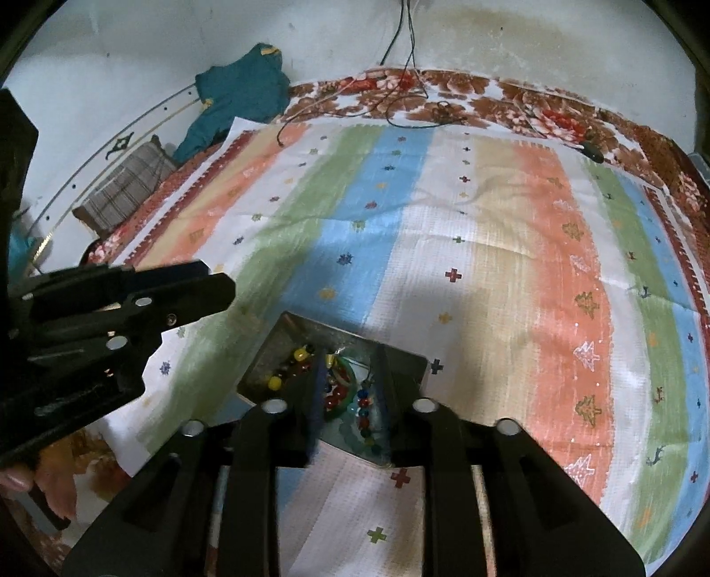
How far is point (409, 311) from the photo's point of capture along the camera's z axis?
11.50 inches

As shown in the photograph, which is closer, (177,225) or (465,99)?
(177,225)

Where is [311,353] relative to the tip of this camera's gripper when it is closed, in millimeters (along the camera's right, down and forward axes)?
(-45, 28, 143)

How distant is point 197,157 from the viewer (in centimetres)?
69.9

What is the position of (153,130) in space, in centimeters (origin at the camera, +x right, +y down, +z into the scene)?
(-76.9, -61.1, 69.5)

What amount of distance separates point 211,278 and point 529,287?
31.9 cm

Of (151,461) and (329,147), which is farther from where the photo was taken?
(329,147)

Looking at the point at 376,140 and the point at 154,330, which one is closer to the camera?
the point at 154,330

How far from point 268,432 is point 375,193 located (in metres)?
0.411

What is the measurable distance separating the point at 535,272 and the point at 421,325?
16.6cm

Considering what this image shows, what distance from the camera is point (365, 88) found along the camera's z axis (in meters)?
0.723

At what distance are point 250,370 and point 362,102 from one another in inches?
31.06

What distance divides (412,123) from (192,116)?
91.6 cm

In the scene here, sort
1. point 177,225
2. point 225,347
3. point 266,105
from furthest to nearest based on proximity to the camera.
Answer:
point 266,105 > point 177,225 > point 225,347

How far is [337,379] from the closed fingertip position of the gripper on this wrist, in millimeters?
132

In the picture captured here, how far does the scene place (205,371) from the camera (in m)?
0.279

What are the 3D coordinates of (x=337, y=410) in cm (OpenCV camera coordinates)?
(-1.6, 11.3, 24.0)

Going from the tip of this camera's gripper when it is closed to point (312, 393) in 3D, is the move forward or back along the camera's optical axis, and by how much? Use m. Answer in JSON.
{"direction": "back", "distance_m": 0.043}

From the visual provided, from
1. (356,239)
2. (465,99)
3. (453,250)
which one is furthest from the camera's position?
(465,99)

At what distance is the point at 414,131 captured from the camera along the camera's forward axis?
542mm

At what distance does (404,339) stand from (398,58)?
93.5 cm

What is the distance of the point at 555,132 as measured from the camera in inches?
19.04

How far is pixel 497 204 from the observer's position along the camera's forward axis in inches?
14.20

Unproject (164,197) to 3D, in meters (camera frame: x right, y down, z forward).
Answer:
(-0.534, -0.261, 0.600)

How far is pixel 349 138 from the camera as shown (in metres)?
0.557

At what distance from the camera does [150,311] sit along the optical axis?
0.077m

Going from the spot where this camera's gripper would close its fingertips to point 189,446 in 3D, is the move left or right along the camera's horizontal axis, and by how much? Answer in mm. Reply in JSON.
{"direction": "left", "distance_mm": 46}
